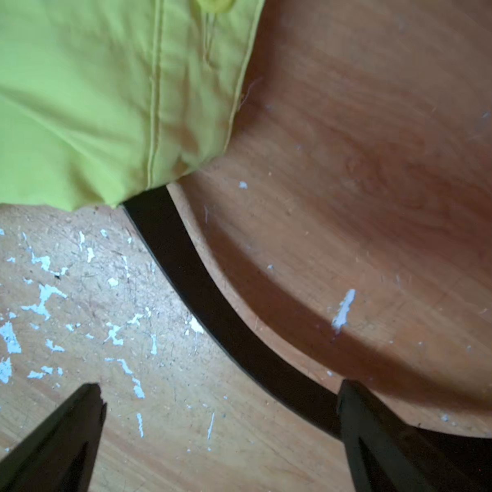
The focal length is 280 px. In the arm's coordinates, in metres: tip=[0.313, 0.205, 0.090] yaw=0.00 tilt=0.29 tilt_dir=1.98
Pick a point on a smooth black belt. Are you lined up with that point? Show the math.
Smooth black belt: pixel (205, 299)
Going straight down, the gripper lands at: (237, 304)
Error right in the picture ≈ -0.018 m
Error up in the picture ≈ 0.006 m
Picture right, in the arm's axes = (cos(yaw), sin(yaw)) = (cos(0.00), sin(0.00)) = (1.000, 0.000)
Picture up, in the arm's axes = (-sin(yaw), cos(yaw)) = (0.000, 1.000)
Move = error right × picture right + error up × picture up = -0.018 × (1.000, 0.000) + 0.006 × (0.000, 1.000) = (-0.018, 0.006) m
Target = tip + move = (0.313, 0.205) + (-0.018, 0.006) = (0.295, 0.211) m
Length of the move = √((-0.018)² + 0.006²) = 0.019 m
Lined up (within 0.02 m)? 0.019 < 0.02, so yes
